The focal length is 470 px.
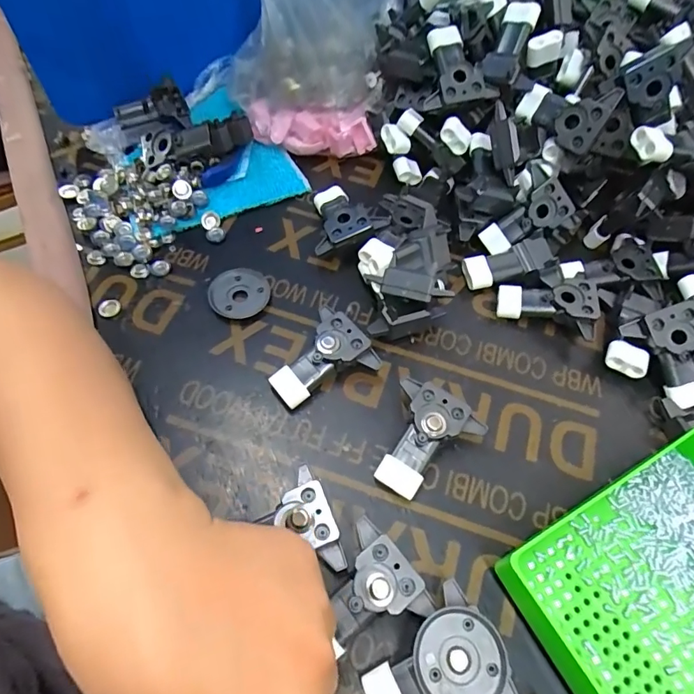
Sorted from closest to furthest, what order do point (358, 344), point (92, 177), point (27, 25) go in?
point (358, 344) → point (92, 177) → point (27, 25)

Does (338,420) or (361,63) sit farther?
(361,63)

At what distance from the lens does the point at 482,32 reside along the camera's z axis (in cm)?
37.1

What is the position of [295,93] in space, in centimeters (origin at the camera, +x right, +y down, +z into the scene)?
(-4.3, -21.3, 39.1)

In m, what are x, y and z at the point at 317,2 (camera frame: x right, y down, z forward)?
(-0.023, -0.269, 0.364)

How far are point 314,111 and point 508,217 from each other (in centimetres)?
19.4

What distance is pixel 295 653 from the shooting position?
159 millimetres

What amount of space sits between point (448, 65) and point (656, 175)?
0.17 m

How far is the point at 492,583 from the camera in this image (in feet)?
0.84

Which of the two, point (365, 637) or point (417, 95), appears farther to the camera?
point (417, 95)

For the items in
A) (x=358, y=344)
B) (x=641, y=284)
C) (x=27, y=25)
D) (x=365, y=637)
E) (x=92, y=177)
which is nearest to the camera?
(x=365, y=637)

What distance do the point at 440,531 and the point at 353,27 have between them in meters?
0.40

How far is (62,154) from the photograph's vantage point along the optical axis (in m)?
0.41

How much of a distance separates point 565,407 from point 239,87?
1.201 ft

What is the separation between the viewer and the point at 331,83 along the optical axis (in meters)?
0.40

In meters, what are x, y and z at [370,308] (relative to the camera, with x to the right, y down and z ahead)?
(0.018, -0.028, 0.342)

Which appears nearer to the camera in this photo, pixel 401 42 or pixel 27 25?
pixel 401 42

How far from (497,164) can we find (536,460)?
8.55 inches

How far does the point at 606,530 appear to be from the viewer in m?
0.26

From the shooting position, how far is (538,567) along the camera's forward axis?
9.92 inches

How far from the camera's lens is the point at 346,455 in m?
0.29

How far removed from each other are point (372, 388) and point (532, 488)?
116 mm

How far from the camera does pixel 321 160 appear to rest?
417 millimetres
